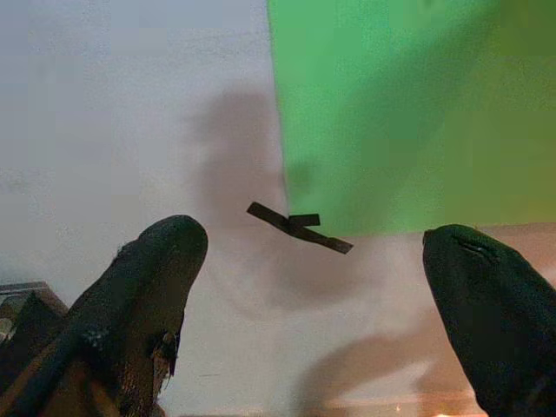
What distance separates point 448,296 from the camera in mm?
85

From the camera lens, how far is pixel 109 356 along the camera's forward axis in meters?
0.058

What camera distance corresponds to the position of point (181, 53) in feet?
0.817

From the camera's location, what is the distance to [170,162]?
308 mm

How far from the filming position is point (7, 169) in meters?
0.308

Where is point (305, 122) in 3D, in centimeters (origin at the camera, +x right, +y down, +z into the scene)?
(1.9, -6.9, 28.6)

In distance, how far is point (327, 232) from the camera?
366 mm

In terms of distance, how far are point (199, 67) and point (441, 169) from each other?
0.223 meters

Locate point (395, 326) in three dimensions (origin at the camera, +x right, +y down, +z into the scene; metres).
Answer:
(0.158, 0.163, 0.492)

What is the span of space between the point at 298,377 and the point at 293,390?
0.180ft

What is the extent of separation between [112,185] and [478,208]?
349mm

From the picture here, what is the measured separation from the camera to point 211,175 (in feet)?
1.046

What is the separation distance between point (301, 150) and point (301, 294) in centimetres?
20.6

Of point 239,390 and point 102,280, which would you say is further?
point 239,390

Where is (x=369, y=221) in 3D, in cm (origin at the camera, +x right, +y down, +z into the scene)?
(8.8, 1.4, 35.8)

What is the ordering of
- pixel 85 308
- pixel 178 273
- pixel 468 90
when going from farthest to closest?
pixel 468 90 > pixel 178 273 > pixel 85 308

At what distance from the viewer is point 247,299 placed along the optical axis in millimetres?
440

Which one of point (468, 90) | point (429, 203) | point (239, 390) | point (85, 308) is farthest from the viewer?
point (239, 390)

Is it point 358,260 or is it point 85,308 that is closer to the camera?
point 85,308

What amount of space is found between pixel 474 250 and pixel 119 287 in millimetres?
76

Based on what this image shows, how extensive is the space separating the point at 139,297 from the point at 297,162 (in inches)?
10.04

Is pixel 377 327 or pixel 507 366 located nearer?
pixel 507 366

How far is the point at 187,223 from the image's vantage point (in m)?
0.093
